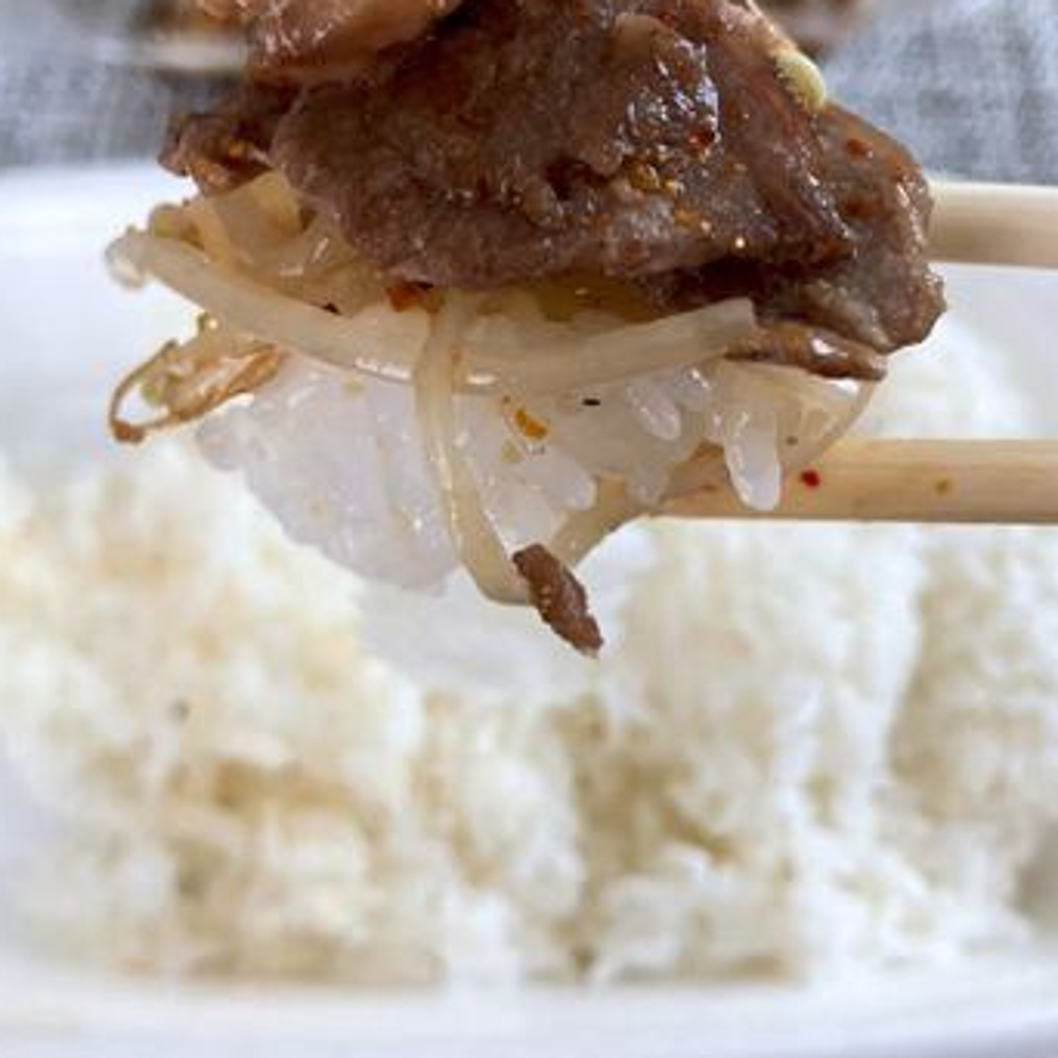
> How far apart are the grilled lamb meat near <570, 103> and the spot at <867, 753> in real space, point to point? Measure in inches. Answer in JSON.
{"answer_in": 3.6}
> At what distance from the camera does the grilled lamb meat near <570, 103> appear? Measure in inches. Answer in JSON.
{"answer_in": 6.2}
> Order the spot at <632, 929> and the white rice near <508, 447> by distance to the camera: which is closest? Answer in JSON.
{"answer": "white rice near <508, 447>"}
